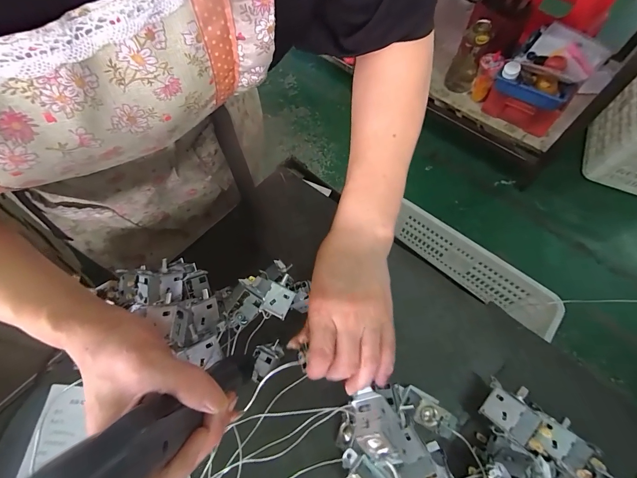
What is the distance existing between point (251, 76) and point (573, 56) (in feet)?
4.275

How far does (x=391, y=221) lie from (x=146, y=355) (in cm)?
21.4

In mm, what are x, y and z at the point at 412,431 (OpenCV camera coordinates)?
(86, 176, 301)

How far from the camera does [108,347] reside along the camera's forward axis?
0.202 m

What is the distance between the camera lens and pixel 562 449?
0.320 metres

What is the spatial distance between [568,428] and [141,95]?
0.480 metres

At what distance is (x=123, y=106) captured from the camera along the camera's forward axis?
0.701ft

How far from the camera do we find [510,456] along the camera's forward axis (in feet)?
1.014

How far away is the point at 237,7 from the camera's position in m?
0.205

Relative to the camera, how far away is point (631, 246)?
1.183 meters

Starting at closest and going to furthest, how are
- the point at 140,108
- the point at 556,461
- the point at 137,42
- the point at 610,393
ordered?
the point at 137,42, the point at 140,108, the point at 556,461, the point at 610,393

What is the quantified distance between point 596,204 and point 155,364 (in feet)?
4.856

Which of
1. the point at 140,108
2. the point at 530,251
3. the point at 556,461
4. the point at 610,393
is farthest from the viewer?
the point at 530,251

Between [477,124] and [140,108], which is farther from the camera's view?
[477,124]

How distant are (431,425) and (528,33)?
1.524 m

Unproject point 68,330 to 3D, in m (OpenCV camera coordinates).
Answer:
(-0.170, 0.062, 0.212)

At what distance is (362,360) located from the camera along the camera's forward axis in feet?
0.825

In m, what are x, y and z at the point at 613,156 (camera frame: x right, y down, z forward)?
(1.050, -0.297, 1.165)

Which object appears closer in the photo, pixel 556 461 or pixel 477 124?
pixel 556 461

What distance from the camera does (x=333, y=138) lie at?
1.433m

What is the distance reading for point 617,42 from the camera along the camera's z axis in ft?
4.183

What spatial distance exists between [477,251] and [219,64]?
2.861 ft

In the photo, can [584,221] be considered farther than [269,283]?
Yes
